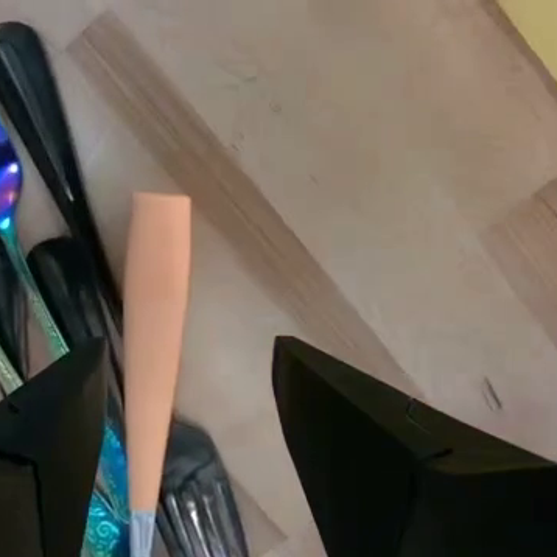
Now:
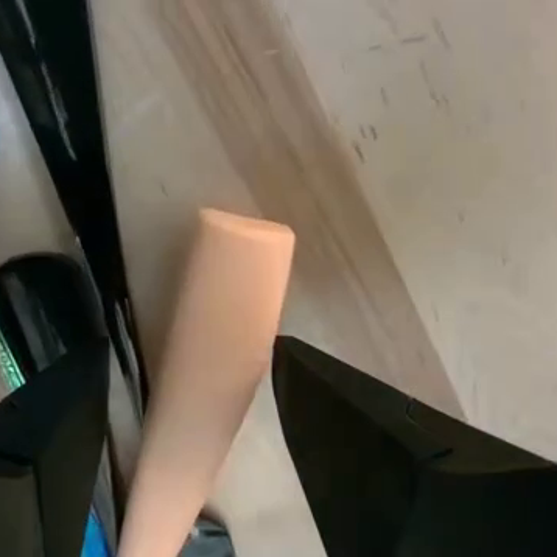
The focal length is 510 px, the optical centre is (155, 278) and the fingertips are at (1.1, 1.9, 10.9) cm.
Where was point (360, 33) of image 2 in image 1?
[216, 79]
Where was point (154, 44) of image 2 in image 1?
[99, 103]
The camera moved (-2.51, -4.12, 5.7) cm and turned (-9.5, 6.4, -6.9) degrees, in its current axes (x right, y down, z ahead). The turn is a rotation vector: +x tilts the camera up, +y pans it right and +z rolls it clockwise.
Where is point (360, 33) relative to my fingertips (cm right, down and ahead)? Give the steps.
In image 1: (216, 79)
Lens distortion: small
Corrected for the turn = (216, 79) rotated by (9.5, -6.4, 6.9) degrees = (192, -17)
Parallax in x = 192 - 360 = -168 px
Pixels from centre = 192 - 155 = 37 px
Depth = (focal length * move right - pixels from centre * move ahead) / parallax = (510 * (-2.51) - 37 * 5.7) / (-168) = (-1280.1 - 210.9) / (-168) = -1491 / (-168) = 8.9 cm
Right of the camera = (x - centre x) * depth / focal length = (360 - 155) * 8.9 / 510 = 3.6 cm
Down from the camera = (y - centre y) * depth / focal length = (33 - 278) * 8.9 / 510 = -4.3 cm
From the fingertips = (right, down, depth) - fingertips = (3.6, -4.3, 8.9) - (1.1, 1.9, 10.9) = (2.5, -6.2, -2.0) cm
Between the fingers? no
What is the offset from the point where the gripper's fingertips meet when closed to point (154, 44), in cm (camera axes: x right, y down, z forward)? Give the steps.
In image 1: (99, 103)
Lens distortion: small
Corrected for the turn = (99, 103) rotated by (9.5, -6.4, 6.9) degrees = (63, -12)
Parallax in x = 63 - 154 = -91 px
Pixels from centre = 63 - 155 = -92 px
Depth = (focal length * move right - pixels from centre * move ahead) / parallax = (510 * (-2.51) - (-92) * 5.7) / (-91) = (-1280.1 - (-524.4)) / (-91) = -755.7 / (-91) = 8.3 cm
Right of the camera = (x - centre x) * depth / focal length = (154 - 155) * 8.3 / 510 = 0.0 cm
Down from the camera = (y - centre y) * depth / focal length = (44 - 278) * 8.3 / 510 = -3.8 cm
From the fingertips = (right, down, depth) - fingertips = (0.0, -3.8, 8.3) - (1.1, 1.9, 10.9) = (-1.1, -5.7, -2.6) cm
Between the fingers? no
